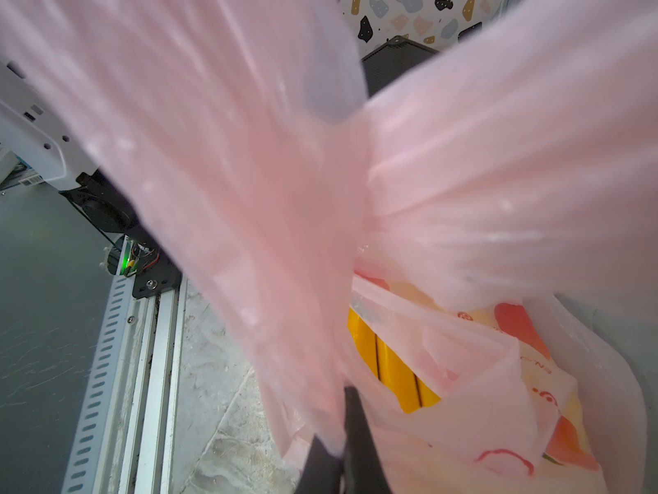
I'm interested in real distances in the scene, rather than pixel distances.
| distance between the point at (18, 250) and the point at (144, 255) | 30.7 centimeters |
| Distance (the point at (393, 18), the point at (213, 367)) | 68.6 centimeters |
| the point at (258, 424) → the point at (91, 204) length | 32.1 centimeters |
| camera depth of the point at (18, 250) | 54.8 centimeters |
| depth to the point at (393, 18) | 57.2 centimeters |
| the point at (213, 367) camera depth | 35.0 centimeters |
